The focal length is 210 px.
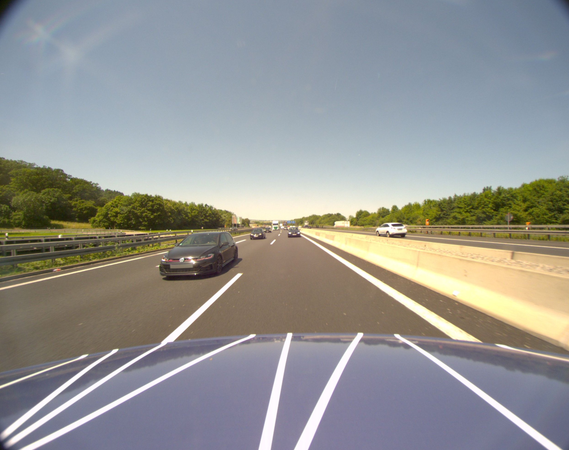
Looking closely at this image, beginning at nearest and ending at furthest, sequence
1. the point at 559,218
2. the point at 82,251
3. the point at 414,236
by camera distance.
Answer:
the point at 82,251, the point at 414,236, the point at 559,218

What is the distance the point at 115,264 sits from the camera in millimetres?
10861

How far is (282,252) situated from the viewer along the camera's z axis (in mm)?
13231

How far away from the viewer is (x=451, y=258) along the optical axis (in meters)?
6.22

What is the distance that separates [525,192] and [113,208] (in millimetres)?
121058

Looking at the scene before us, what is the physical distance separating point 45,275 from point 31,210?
363 ft

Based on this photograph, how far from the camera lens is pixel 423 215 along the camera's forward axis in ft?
243

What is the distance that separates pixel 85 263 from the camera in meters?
10.7

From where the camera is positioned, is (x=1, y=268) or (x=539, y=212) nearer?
(x=1, y=268)

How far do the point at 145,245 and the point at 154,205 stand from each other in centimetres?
6672

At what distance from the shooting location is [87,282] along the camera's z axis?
7.28 meters

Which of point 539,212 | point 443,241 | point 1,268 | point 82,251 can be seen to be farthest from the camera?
point 539,212

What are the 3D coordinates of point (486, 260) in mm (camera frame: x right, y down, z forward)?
(5983, 1051, 5992)

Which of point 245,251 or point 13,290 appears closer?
point 13,290

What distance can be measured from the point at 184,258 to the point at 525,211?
76815mm

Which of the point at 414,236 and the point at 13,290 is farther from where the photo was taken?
the point at 414,236

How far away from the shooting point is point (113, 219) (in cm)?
7464

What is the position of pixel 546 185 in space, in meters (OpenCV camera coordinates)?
(59.51, -8.93, 45.86)

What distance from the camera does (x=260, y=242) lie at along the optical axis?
22.3 m

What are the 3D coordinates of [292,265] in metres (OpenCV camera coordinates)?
(0.36, 1.75, 8.84)

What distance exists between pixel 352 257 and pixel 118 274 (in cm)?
1011

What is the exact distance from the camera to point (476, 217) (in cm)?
5680

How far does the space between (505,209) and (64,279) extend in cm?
7578
